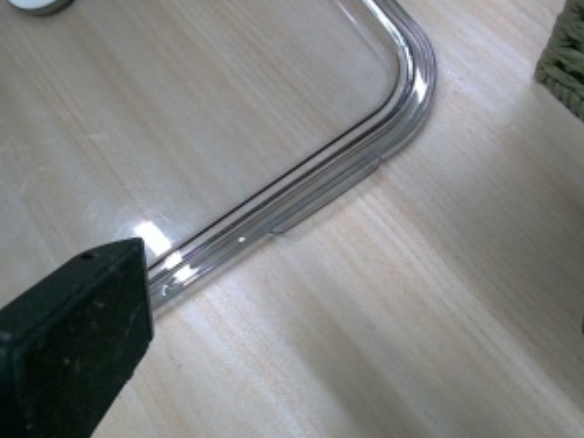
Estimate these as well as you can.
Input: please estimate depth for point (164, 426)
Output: 14.4 cm
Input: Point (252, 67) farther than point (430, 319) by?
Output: 3.5 cm
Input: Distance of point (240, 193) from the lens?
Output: 15.5 cm
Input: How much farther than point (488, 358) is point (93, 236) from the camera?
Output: 4.2 cm
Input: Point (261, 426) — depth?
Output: 13.6 cm
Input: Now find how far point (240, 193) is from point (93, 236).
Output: 5.6 cm
